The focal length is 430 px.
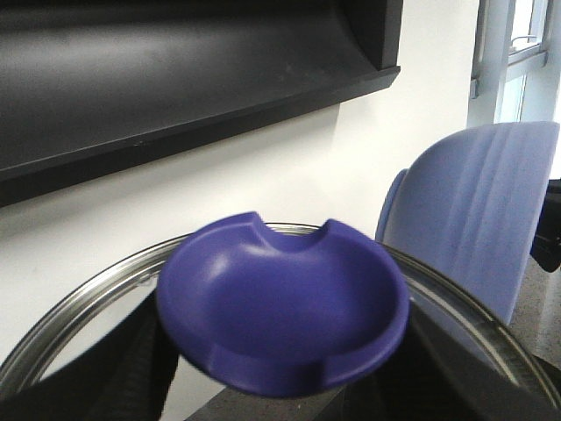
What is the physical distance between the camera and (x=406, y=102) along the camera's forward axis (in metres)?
0.645

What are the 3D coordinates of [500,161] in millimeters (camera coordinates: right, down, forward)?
(111, -16, 220)

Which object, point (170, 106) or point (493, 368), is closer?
point (493, 368)

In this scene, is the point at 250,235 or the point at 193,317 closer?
the point at 193,317

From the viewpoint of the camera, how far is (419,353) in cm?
9.8

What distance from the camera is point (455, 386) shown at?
0.083 meters

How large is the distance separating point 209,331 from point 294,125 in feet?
1.298

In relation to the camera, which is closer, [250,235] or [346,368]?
[346,368]

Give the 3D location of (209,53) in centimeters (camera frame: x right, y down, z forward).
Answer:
(-5.5, -10.7, 33.3)

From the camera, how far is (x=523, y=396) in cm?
6.9

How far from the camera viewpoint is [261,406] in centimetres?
46.1

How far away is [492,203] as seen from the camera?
0.214 meters

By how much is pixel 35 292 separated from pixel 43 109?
139 millimetres

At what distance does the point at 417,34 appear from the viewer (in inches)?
24.35

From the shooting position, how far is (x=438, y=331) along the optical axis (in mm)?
93

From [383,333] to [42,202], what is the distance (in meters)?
0.279
